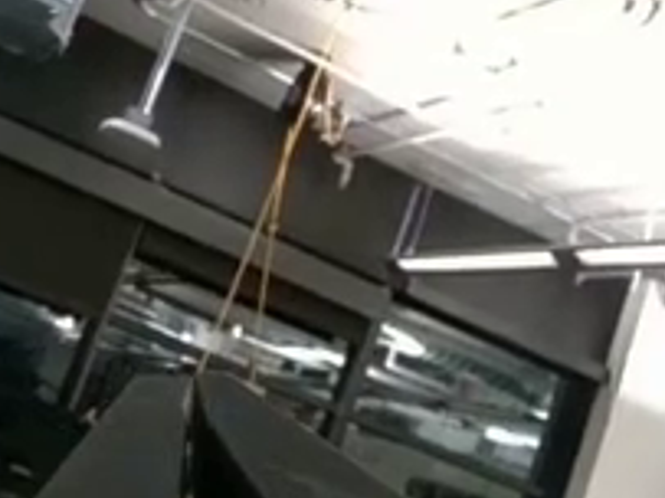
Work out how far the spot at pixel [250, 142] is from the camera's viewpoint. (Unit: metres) 5.286
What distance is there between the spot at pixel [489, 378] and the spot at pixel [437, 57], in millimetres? 1877
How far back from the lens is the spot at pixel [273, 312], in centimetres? 522.6
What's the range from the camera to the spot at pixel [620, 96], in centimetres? 413.6
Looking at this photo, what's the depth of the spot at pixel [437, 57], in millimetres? 4278
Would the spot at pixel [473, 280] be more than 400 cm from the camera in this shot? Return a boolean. true
